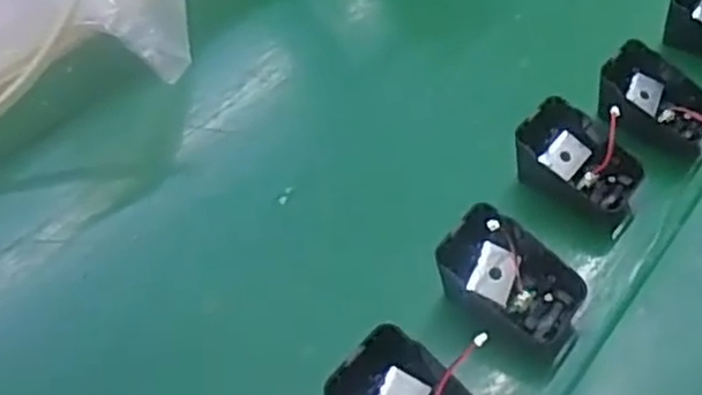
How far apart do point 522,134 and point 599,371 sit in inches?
5.06

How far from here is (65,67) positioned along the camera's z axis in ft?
1.788

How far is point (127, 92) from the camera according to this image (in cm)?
57.5

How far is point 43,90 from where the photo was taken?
534 millimetres

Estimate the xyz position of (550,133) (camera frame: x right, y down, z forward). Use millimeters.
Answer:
(111, -35, 418)

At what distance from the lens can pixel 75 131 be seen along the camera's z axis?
21.86 inches

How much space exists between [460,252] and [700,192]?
15.0 centimetres

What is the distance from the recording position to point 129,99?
1.893 ft

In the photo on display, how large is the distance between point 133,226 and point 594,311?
25.1 cm

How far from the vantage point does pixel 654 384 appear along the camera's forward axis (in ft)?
1.157

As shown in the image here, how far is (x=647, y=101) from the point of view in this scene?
1.451 feet

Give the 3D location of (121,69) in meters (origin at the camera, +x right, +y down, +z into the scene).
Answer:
(-0.156, -0.091, 0.568)

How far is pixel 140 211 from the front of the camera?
45.8 centimetres

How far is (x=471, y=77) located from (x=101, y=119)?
0.842 feet

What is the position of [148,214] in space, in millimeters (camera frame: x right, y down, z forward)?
(-108, 8, 456)

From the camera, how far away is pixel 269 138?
474 millimetres
